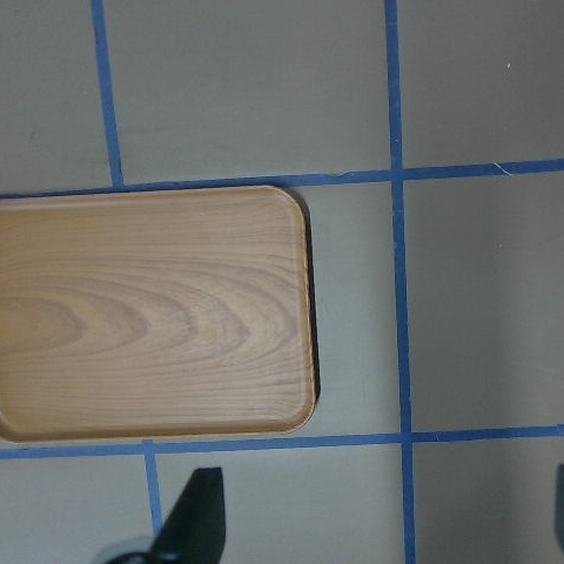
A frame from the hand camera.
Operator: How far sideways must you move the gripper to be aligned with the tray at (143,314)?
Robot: 19.6 cm left
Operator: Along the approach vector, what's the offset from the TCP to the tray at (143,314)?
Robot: 33.3 cm
